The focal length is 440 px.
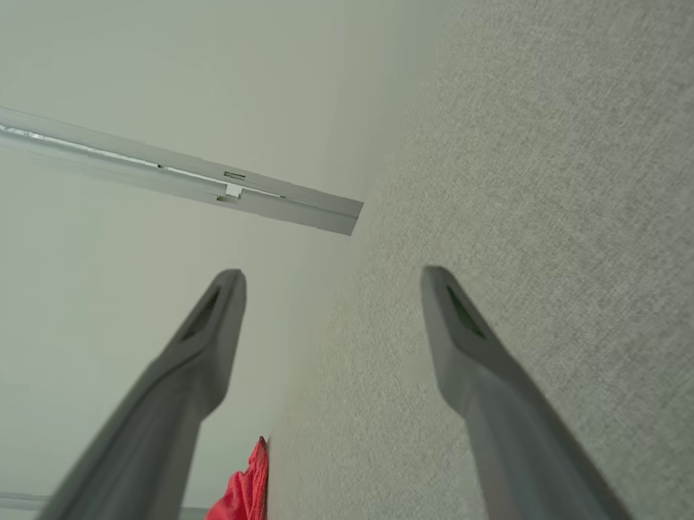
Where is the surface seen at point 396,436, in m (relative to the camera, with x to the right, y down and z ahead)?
(0.030, 0.108, 0.277)

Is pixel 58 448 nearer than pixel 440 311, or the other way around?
pixel 440 311

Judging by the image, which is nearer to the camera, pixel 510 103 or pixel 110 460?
pixel 110 460

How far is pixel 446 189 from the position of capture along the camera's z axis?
284 mm

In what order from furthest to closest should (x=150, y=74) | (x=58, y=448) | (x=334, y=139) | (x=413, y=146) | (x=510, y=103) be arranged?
(x=58, y=448)
(x=334, y=139)
(x=150, y=74)
(x=413, y=146)
(x=510, y=103)

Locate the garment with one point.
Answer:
(237,515)

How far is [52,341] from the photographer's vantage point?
0.874 meters

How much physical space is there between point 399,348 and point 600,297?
5.75 inches

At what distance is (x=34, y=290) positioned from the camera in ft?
2.632

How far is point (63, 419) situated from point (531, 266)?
1.157 m

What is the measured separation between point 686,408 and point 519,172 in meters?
0.123

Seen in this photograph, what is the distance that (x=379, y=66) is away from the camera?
66.9 centimetres

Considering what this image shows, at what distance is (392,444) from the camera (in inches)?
11.08

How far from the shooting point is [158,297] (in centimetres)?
85.1

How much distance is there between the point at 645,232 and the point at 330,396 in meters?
0.295

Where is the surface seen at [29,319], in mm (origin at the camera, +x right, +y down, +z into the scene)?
(-633, 120, 835)

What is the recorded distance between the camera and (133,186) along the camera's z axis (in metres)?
0.720

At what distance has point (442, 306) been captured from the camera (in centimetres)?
9.6
